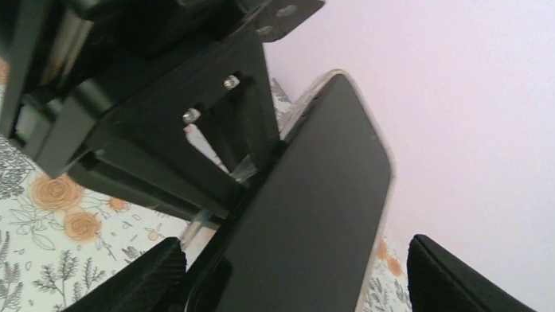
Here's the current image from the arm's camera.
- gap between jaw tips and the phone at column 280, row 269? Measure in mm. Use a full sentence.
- The phone at column 280, row 269 is located 17 mm from the end effector's fingertips.
